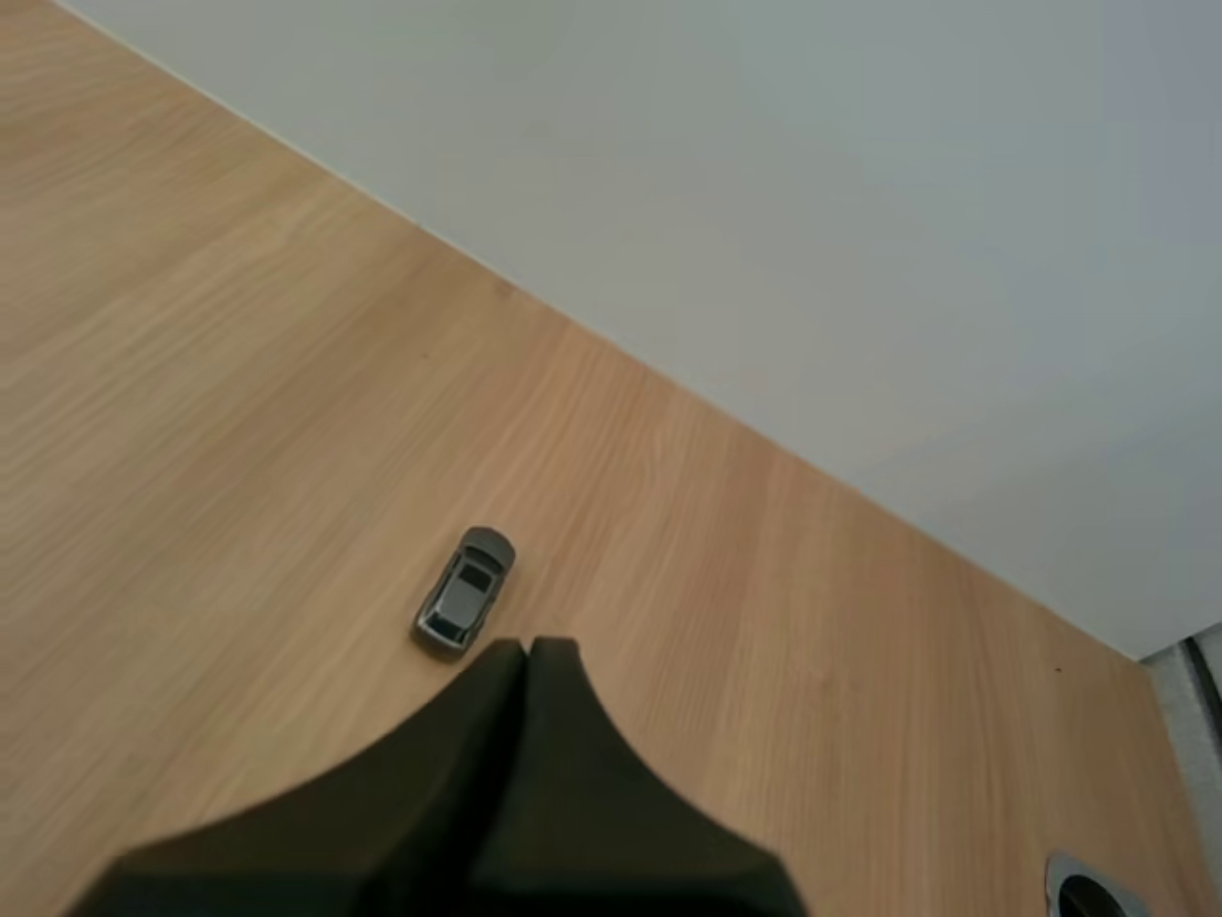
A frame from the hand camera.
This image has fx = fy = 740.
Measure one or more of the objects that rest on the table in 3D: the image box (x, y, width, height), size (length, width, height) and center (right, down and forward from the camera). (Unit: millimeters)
1. gray toy car: [414, 527, 102, 128]; [60, 25, 23]; [-64, 59, 325] mm

